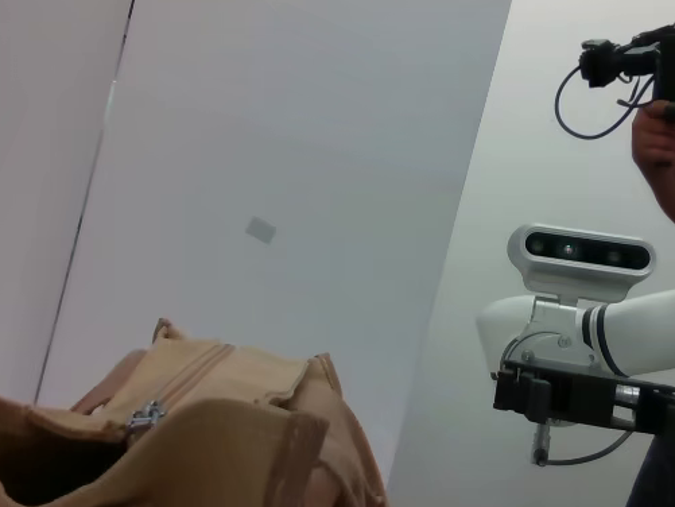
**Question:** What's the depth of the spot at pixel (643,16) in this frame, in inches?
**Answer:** 80.0 in, roughly.

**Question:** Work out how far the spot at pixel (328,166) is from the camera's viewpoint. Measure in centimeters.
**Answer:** 89.6 cm from the camera.

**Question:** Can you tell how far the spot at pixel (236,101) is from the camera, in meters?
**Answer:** Around 0.906 m.

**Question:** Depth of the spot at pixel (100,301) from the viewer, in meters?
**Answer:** It's 0.930 m away.

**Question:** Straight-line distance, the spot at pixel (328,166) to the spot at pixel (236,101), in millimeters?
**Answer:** Somewhere around 123 mm.

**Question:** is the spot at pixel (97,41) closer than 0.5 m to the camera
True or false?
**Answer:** False.

